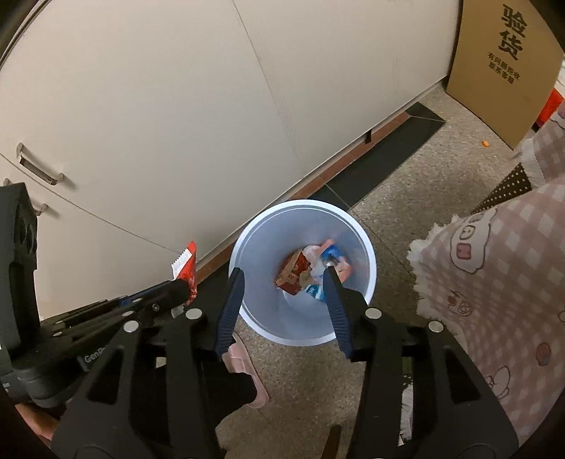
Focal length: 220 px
Let me know the depth of the point at [315, 214]. Answer: approx. 0.406 meters
Distance of the point at [382, 154] from the lens? Answer: approx. 0.670 meters
Range to the point at [151, 211]? Answer: approx. 0.368 meters
Camera distance of the point at [298, 313]? Answer: approx. 0.525 meters
The point at [219, 347] or the point at [350, 244], which one's closer? Answer: the point at [219, 347]
Check: the point at [190, 123] nearer than 0.14 meters to camera? Reply YES or NO. Answer: NO
